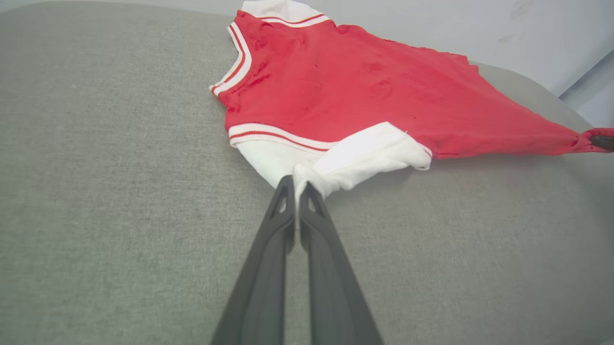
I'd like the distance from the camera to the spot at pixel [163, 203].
about 6.3 inches
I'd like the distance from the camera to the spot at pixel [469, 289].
about 6.9 inches
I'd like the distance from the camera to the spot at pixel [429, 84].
about 12.4 inches
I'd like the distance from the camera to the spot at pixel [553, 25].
about 27.1 inches
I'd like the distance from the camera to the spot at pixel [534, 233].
about 8.7 inches
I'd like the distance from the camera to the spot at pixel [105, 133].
about 7.1 inches
